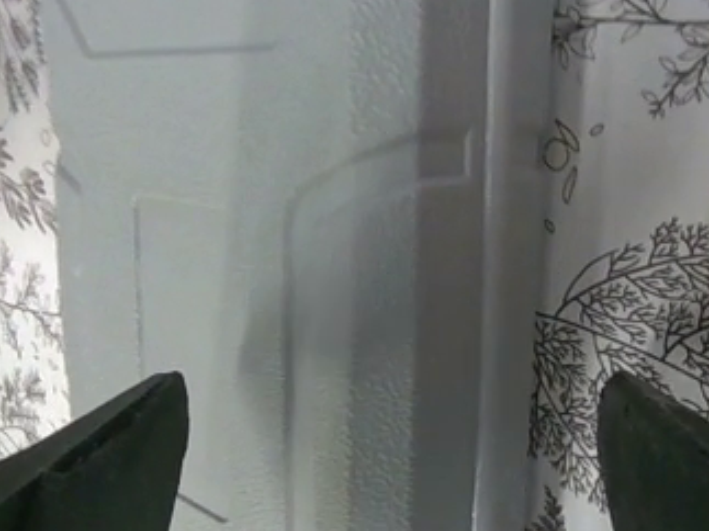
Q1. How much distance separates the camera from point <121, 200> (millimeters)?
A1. 187mm

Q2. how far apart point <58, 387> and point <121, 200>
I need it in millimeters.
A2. 171mm

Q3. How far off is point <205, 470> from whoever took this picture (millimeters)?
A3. 177mm

